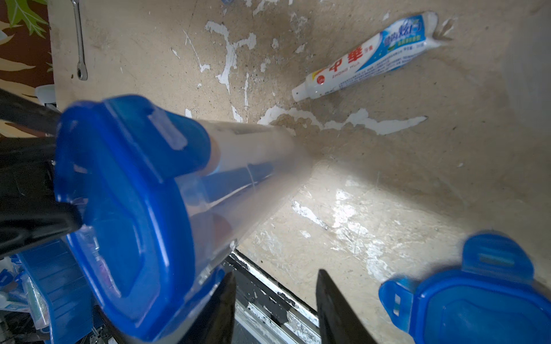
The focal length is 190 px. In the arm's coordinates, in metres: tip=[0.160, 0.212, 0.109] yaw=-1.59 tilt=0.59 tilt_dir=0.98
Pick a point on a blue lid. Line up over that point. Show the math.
Blue lid: pixel (479, 304)
Where the gripper would land: (328, 213)
Gap right in the image ≈ 0.106 m
Gap up in the image ≈ -0.038 m
Image right, in the arm's axes = (cos(yaw), sin(yaw)) = (cos(-1.59), sin(-1.59)) = (-0.019, -1.000)
Image up, in the arm's axes = (-sin(yaw), cos(yaw)) = (1.000, -0.019)
Move = gap right · image right + gap up · image up = 0.106 · (-0.019, -1.000) + (-0.038) · (1.000, -0.019) = (-0.040, -0.105) m
Goal = tip + move = (0.160, 0.212) + (-0.040, -0.105) = (0.120, 0.107) m
Distance to move = √((-0.040)² + (-0.105)²) = 0.112 m
Lined up before moving (within 0.02 m)? 0.112 ≥ 0.02, so no
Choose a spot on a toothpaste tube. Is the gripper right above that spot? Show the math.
Toothpaste tube: pixel (406, 38)
Where the gripper would land: (328, 213)
Gap right in the image ≈ 0.049 m
Gap up in the image ≈ 0.125 m
Image right, in the arm's axes = (cos(yaw), sin(yaw)) = (cos(-1.59), sin(-1.59)) = (-0.019, -1.000)
Image up, in the arm's axes = (-sin(yaw), cos(yaw)) = (1.000, -0.019)
Move = gap right · image right + gap up · image up = 0.049 · (-0.019, -1.000) + 0.125 · (1.000, -0.019) = (0.124, -0.051) m
Goal = tip + move = (0.160, 0.212) + (0.124, -0.051) = (0.284, 0.161) m
Distance to move = √(0.124² + (-0.051)²) = 0.134 m
Lined up (within 0.02 m)? 0.134 ≥ 0.02, so no
